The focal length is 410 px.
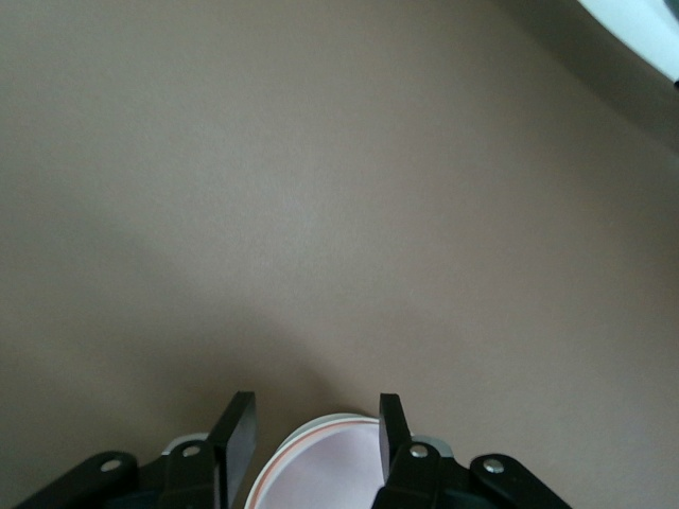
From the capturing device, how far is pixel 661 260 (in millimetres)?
313

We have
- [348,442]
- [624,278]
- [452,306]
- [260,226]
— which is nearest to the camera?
[348,442]

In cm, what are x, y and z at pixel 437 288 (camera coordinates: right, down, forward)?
(6.5, 2.1, 28.3)

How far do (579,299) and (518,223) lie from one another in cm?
7.4

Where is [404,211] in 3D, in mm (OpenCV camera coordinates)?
(42, -32, 280)

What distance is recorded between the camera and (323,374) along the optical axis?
268 millimetres

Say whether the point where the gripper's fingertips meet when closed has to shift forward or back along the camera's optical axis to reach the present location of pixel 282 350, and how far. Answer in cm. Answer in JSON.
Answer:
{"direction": "forward", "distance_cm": 10.0}

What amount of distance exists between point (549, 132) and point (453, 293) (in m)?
0.140

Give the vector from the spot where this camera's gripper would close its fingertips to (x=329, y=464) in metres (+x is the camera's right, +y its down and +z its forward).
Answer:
(0.002, 0.060, 0.078)

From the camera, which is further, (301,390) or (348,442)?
(301,390)

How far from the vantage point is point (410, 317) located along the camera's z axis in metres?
0.279

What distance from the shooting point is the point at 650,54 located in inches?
12.32

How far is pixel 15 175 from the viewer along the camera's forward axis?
0.241 m

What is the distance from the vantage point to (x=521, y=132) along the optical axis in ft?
0.971

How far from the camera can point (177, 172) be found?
25.6 centimetres

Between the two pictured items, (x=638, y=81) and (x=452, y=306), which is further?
(x=638, y=81)

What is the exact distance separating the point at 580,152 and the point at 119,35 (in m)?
0.325

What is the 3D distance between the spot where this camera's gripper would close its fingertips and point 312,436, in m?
0.062

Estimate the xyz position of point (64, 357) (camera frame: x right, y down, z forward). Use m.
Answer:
(-0.166, 0.059, 0.242)

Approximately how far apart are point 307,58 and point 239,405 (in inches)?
8.84

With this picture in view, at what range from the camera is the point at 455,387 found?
0.931 ft

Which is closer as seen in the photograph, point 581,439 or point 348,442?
point 348,442

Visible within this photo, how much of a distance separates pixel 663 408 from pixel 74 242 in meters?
0.429

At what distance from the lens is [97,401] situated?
24.5cm

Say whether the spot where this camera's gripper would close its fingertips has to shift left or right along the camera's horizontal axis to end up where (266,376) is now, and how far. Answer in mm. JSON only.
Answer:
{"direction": "left", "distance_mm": 38}

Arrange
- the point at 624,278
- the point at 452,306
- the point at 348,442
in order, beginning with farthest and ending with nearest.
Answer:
the point at 624,278 → the point at 452,306 → the point at 348,442

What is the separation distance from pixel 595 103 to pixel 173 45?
302 millimetres
